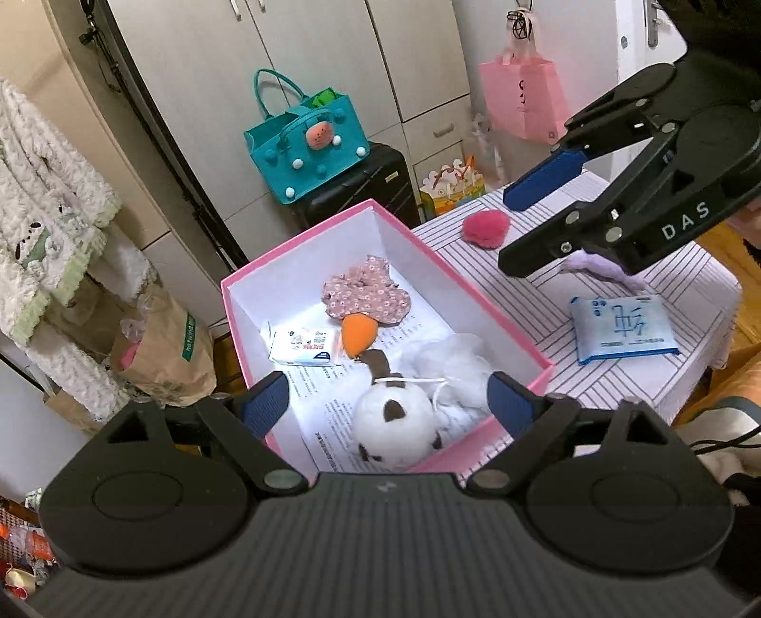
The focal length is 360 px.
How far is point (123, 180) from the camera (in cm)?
84.1
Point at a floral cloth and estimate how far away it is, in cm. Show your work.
Location: (366, 297)
Edges: (332, 318), (395, 283)
Span in the image = √((395 - 332)² + (318 - 283)²) = 72 px
True span ≈ 8.5 cm
Distance = focal length × true span / span in the image = 360 × 8.5 / 72 = 42.5 cm
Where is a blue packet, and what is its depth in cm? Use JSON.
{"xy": [623, 328], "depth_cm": 31.7}
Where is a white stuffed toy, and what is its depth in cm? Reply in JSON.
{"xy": [397, 421], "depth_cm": 26.9}
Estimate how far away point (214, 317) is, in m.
1.303
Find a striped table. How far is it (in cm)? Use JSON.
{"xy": [614, 376], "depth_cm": 30.5}
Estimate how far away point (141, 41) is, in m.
0.570
